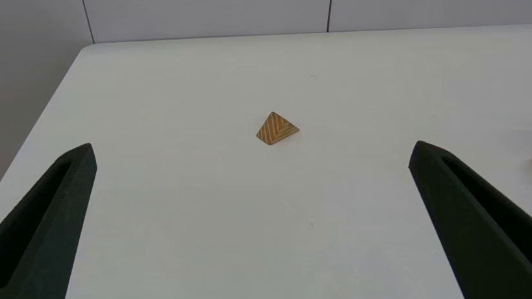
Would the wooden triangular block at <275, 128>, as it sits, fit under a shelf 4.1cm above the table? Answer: Yes
